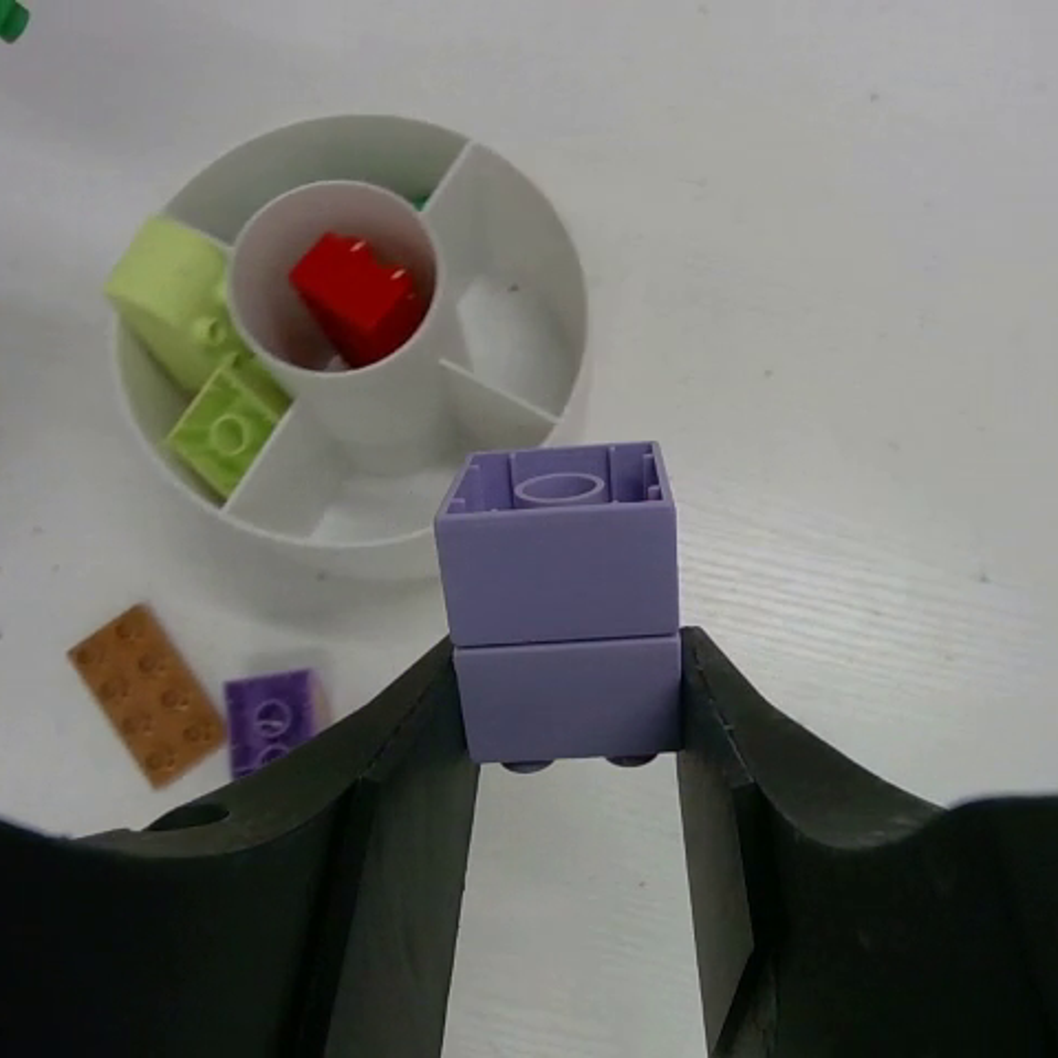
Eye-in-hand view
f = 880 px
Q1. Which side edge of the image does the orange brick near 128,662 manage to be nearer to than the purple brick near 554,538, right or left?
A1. left

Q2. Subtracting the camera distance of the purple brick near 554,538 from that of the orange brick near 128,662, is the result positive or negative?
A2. positive

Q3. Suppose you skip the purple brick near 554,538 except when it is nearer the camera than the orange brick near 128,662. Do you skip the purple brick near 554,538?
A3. no

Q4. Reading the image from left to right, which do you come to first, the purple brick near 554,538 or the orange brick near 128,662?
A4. the orange brick

